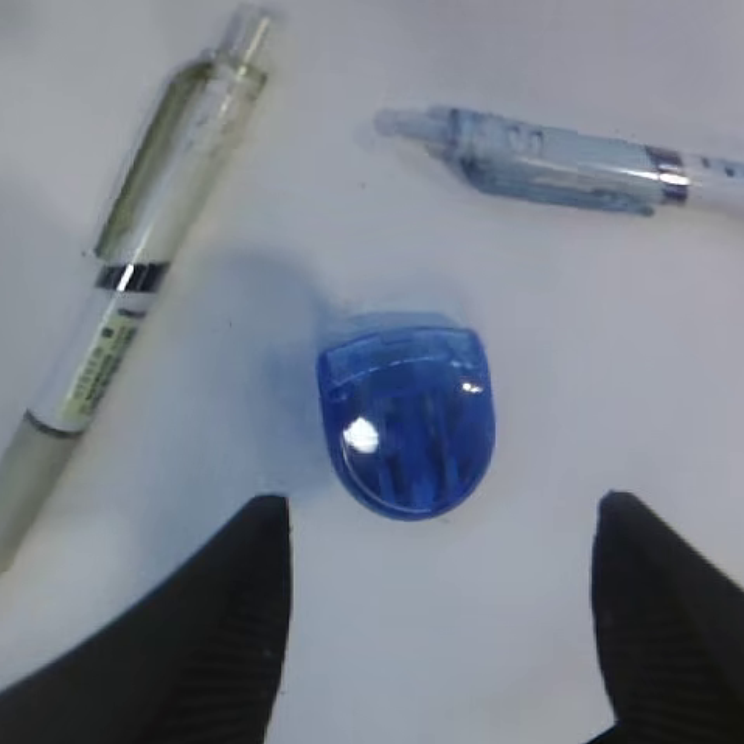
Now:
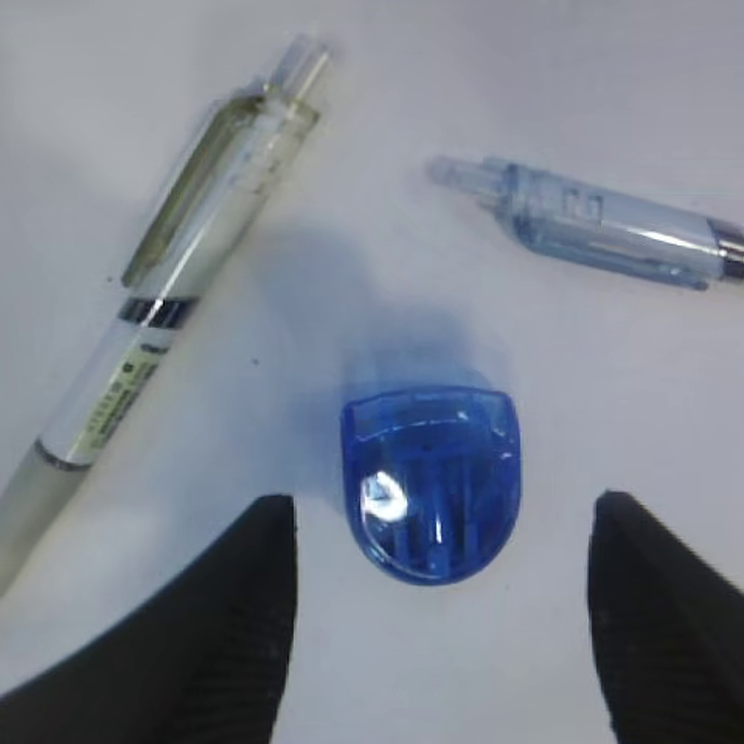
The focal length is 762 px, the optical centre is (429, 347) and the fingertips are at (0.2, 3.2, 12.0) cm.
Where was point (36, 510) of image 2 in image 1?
[33, 479]
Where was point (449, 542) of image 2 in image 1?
[431, 477]
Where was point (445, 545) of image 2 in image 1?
[427, 480]
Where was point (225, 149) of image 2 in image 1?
[181, 116]
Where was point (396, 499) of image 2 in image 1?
[376, 438]
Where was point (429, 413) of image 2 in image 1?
[400, 352]
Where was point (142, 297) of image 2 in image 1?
[115, 265]
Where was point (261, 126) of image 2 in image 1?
[213, 91]
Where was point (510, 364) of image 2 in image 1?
[473, 305]
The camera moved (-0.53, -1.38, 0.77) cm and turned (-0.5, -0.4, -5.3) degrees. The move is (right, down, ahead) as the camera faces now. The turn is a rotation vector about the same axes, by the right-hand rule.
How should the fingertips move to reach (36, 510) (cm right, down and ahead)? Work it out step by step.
Same point in image 1: (33, 479)
Lens distortion: small
With the camera's turn undone = (33, 479) rotated by (0.5, 0.4, 5.3) degrees = (30, 435)
Disparity in y = 435 - 510 = -75 px
Pixels from centre = 435 - 347 = 88 px
Depth = (focal length · move down - pixels from centre · move ahead) / disparity = (762 · (-1.38) - 88 · 0.77) / (-75) = (-1051.56 - 67.76) / (-75) = -1119.32 / (-75) = 14.9 cm
Right of the camera = (x - centre x) · depth / focal length = (36 - 429) · 14.9 / 762 = -7.7 cm
Down from the camera = (y - centre y) · depth / focal length = (510 - 347) · 14.9 / 762 = 3.2 cm
Offset = (right, down, depth) - fingertips = (-7.7, 3.2, 14.9) - (0.2, 3.2, 12.0) = (-7.9, 0.0, 2.9) cm
Would closing now pinch that exact spot? no
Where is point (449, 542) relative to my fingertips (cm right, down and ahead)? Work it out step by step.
Same point in image 1: (431, 477)
Lens distortion: small
With the camera's turn undone = (431, 477) rotated by (0.5, 0.4, 5.3) degrees = (425, 470)
Disparity in y = 470 - 542 = -72 px
Pixels from centre = 470 - 347 = 123 px
Depth = (focal length · move down - pixels from centre · move ahead) / disparity = (762 · (-1.38) - 123 · 0.77) / (-72) = (-1051.56 - 94.71) / (-72) = -1146.27 / (-72) = 15.9 cm
Right of the camera = (x - centre x) · depth / focal length = (449 - 429) · 15.9 / 762 = 0.4 cm
Down from the camera = (y - centre y) · depth / focal length = (542 - 347) · 15.9 / 762 = 4.1 cm
Offset = (right, down, depth) - fingertips = (0.4, 4.1, 15.9) - (0.2, 3.2, 12.0) = (0.2, 0.9, 3.9) cm
Would closing now pinch that exact spot? no
